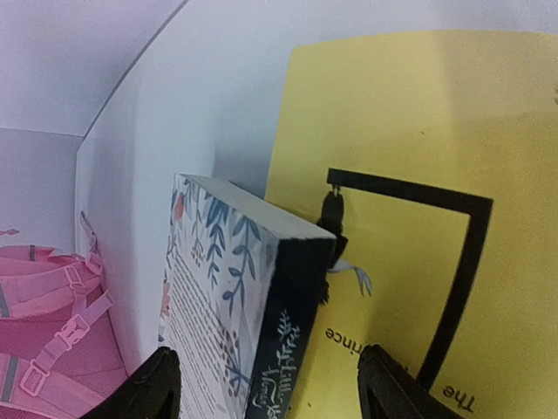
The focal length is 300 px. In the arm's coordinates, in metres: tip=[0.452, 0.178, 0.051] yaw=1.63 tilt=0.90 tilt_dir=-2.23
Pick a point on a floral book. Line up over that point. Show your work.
Floral book: pixel (235, 314)
Going straight down, the gripper lands at: (279, 360)
Error right in the image ≈ -0.015 m
Error up in the image ≈ 0.015 m
Image right, in the arm's axes = (cos(yaw), sin(yaw)) = (cos(1.63), sin(1.63)) = (-0.059, 0.998)
Image up, in the arm's axes = (-sin(yaw), cos(yaw)) = (-0.998, -0.059)
Move = error right · image right + error up · image up = -0.015 · (-0.059, 0.998) + 0.015 · (-0.998, -0.059) = (-0.014, -0.016) m
Goal = tip + move = (0.452, 0.178) + (-0.014, -0.016) = (0.438, 0.162) m
Length of the move = √((-0.014)² + (-0.016)²) = 0.021 m
Already lined up (within 0.02 m)? 0.021 ≥ 0.02, so no
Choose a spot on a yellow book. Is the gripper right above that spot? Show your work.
Yellow book: pixel (418, 192)
Going straight down, the gripper lands at: (279, 360)
Error right in the image ≈ 0.039 m
Error up in the image ≈ 0.057 m
Image right, in the arm's axes = (cos(yaw), sin(yaw)) = (cos(1.63), sin(1.63)) = (-0.059, 0.998)
Image up, in the arm's axes = (-sin(yaw), cos(yaw)) = (-0.998, -0.059)
Move = error right · image right + error up · image up = 0.039 · (-0.059, 0.998) + 0.057 · (-0.998, -0.059) = (-0.059, 0.036) m
Goal = tip + move = (0.452, 0.178) + (-0.059, 0.036) = (0.393, 0.214) m
Length of the move = √((-0.059)² + 0.036²) = 0.069 m
Lined up (within 0.02 m)? 0.069 ≥ 0.02, so no
